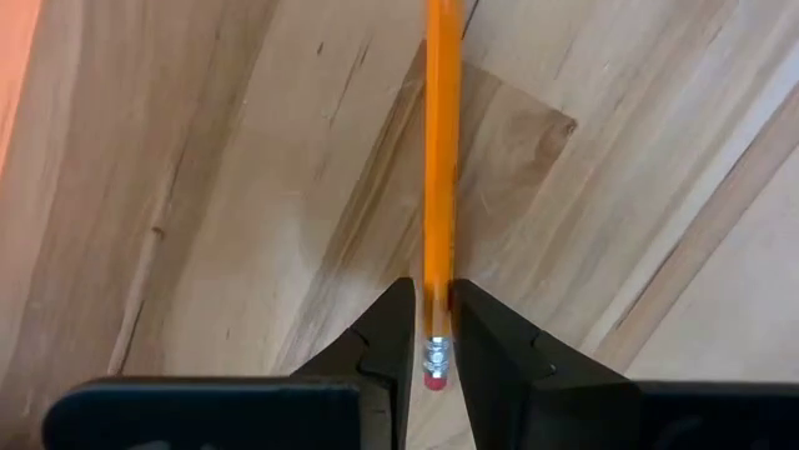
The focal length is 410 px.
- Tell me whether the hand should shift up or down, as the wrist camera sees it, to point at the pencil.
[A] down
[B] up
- [B] up
